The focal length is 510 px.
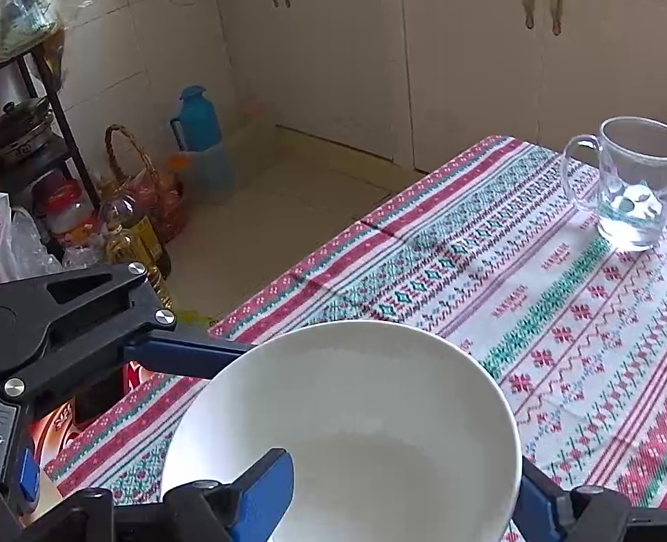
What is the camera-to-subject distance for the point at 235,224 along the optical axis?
1.57 meters

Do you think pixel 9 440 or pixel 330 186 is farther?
pixel 330 186

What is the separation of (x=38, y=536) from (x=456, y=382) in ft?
0.39

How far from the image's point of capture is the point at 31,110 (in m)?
1.24

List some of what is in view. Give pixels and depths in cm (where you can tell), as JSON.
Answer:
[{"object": "pot rack", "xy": [2, 146], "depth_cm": 121.8}, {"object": "white bowl", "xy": [361, 422], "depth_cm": 15.5}, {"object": "clear glass mug", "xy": [637, 188]}]

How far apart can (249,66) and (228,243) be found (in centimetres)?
70.5

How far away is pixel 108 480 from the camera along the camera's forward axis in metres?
0.31

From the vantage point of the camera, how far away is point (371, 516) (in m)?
0.14

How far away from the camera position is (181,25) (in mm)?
1605

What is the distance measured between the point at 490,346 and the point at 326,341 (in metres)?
0.22

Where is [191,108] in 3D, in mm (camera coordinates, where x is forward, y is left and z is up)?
(1582, 467, 535)

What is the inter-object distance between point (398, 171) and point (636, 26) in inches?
32.80

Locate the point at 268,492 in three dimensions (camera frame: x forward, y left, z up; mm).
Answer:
(110, 16, -50)

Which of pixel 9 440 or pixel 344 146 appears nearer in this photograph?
pixel 9 440

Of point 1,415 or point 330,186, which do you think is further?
point 330,186

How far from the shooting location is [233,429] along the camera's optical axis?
15.2cm

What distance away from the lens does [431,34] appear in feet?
3.70

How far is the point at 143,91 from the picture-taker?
1624mm
